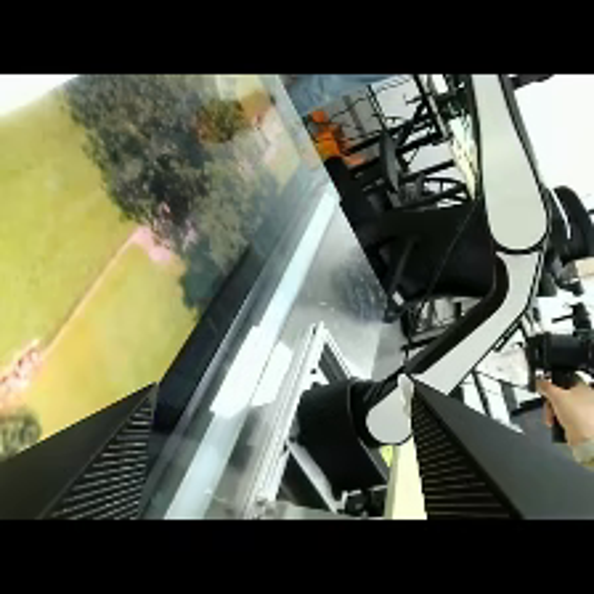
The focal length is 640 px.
For the surface at x=216, y=131 and the surface at x=224, y=332, whose distance to the camera is larger?

surface at x=216, y=131

Which is farther from the spot the photo was taken from, the surface at x=293, y=226 or the surface at x=401, y=298?

surface at x=401, y=298

I want to know how far the surface at x=216, y=282 is from the camera. I need it in mm. Leave out the unit.

778

How much greater is the camera distance to the surface at x=221, y=330 than to the surface at x=202, y=449 (mm)? Leave out the unit.

108

Next, the distance between the surface at x=221, y=330 and the surface at x=224, y=332. I need it in mm. Leave out the unit.

6

I need the actual distance from the surface at x=401, y=298 to the surface at x=293, y=226, not the on-screen one. I need it in mm. Leave out the unit.

1311

